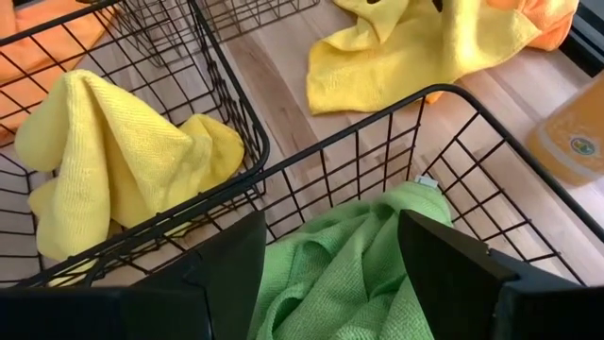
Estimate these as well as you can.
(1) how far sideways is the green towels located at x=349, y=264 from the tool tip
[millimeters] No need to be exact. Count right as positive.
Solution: +16
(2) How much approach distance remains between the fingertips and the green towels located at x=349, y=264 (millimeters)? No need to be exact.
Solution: 70
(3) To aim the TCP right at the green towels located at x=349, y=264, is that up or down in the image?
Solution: down
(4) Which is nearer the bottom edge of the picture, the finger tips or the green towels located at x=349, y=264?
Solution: the green towels located at x=349, y=264
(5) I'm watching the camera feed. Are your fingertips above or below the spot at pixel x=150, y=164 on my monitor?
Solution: below
